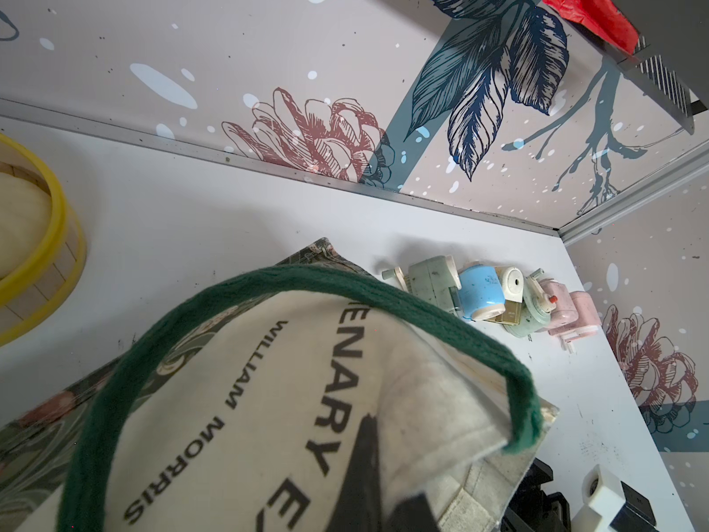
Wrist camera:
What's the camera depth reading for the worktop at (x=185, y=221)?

About 35.3 cm.

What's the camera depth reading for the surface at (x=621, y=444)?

About 52.7 cm.

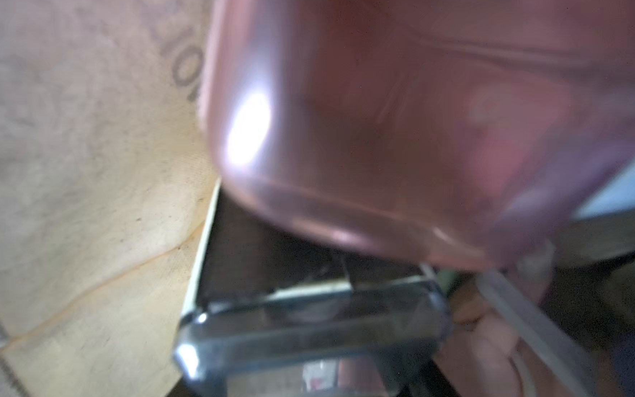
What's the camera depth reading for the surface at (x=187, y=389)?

About 6.0 cm.

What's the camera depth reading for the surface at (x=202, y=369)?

About 4.9 cm.

